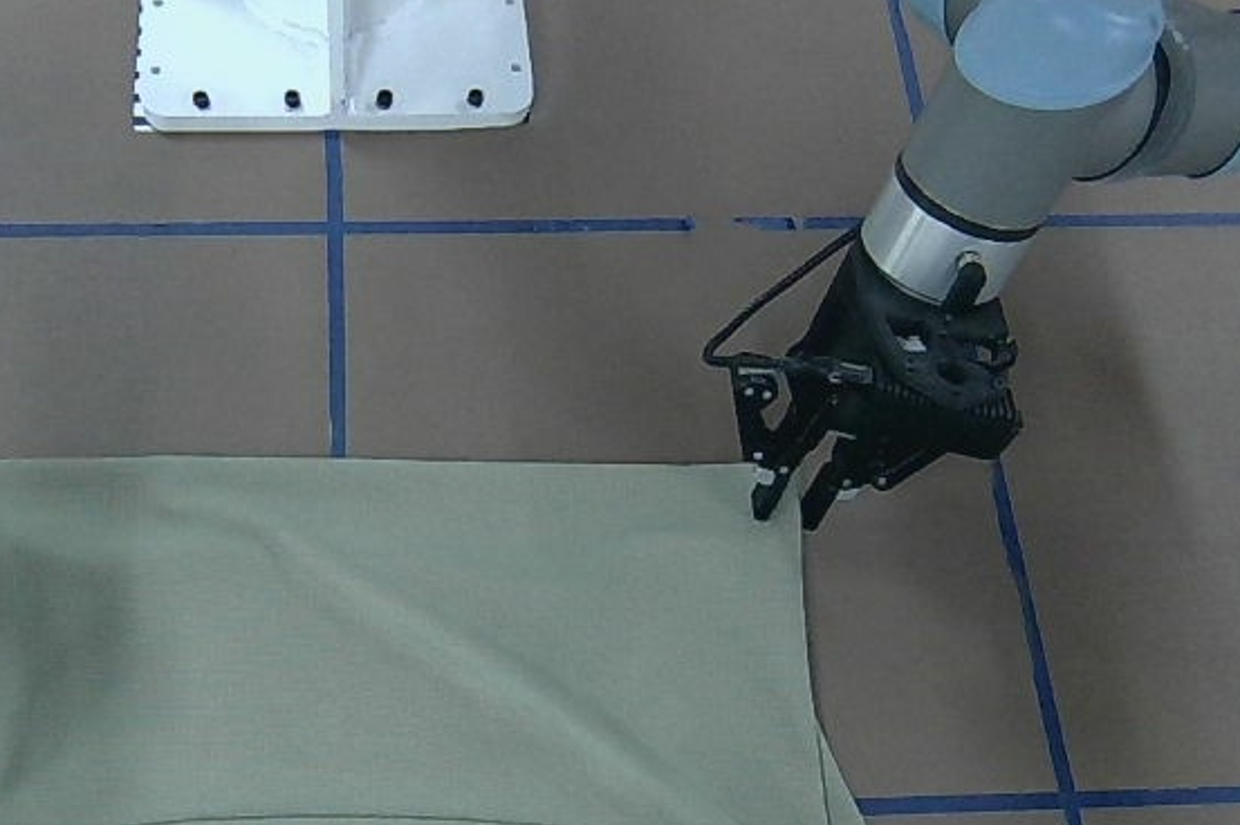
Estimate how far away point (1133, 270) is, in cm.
101.7
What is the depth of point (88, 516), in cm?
89.4
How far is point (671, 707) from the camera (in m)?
0.86
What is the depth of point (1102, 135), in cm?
68.3
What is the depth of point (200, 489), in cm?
90.3
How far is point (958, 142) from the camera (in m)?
0.69
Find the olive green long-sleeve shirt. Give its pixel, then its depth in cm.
(507, 761), 84.4 cm
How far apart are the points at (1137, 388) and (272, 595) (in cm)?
55.6
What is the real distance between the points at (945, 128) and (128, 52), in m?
0.59
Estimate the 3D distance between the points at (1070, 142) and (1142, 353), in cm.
35.2
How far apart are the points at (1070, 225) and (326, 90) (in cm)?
50.0
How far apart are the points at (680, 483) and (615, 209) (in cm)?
21.4
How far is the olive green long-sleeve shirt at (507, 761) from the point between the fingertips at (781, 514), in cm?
22.3
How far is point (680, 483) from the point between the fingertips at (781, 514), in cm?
6.2
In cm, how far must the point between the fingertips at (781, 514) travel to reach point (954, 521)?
11.0
